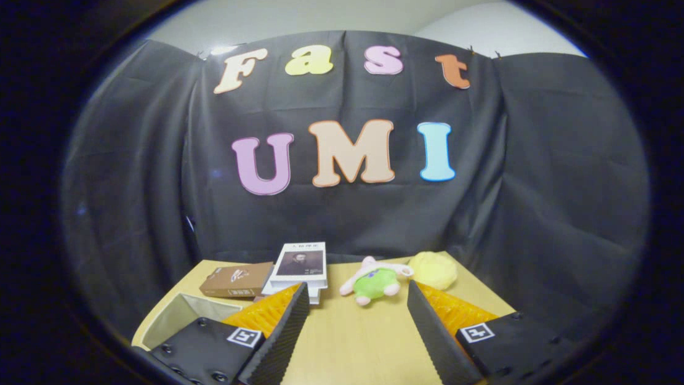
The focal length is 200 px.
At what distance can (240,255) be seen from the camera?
977 millimetres

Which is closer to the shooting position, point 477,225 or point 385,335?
point 385,335

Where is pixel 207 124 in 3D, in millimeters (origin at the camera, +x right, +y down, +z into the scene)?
(-779, -463, 907)

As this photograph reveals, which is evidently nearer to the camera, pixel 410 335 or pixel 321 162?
pixel 410 335

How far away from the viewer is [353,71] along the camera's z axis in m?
0.900

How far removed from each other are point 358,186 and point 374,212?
0.162 m

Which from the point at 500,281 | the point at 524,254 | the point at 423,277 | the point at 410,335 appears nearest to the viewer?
the point at 410,335

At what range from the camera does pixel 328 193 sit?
3.152 ft

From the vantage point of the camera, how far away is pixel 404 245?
0.933 meters

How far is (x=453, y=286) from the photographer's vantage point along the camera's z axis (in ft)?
1.876

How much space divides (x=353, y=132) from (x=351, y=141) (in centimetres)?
5.7

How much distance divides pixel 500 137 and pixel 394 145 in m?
0.659

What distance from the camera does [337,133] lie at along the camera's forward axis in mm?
928

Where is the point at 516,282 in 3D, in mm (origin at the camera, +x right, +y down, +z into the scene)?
(922, 533, 667)

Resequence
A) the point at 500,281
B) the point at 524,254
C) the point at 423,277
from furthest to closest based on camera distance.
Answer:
the point at 500,281 → the point at 524,254 → the point at 423,277

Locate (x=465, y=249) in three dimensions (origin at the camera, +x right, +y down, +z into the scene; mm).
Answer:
(664, 346, 902)

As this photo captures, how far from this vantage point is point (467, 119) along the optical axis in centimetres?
89.2

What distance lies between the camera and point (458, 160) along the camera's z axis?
2.997 feet

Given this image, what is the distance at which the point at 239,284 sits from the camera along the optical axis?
540 millimetres

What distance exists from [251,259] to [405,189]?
3.024 feet

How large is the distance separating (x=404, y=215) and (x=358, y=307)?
0.567 m

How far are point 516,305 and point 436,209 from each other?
82.5cm

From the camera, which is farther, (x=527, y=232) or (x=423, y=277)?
(x=527, y=232)
